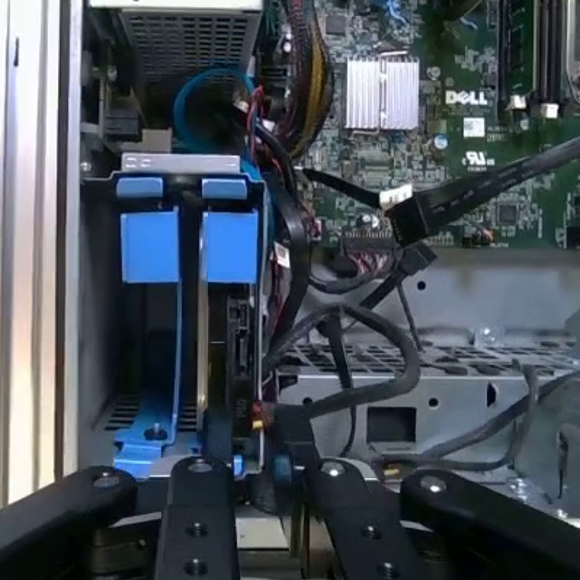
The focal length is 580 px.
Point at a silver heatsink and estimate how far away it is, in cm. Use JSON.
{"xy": [383, 93], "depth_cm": 34.0}
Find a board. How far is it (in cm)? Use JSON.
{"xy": [441, 90], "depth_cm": 34.9}
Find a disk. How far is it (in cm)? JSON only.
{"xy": [230, 250], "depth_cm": 21.4}
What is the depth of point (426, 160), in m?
0.350
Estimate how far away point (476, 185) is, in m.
0.200
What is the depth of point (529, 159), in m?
0.211
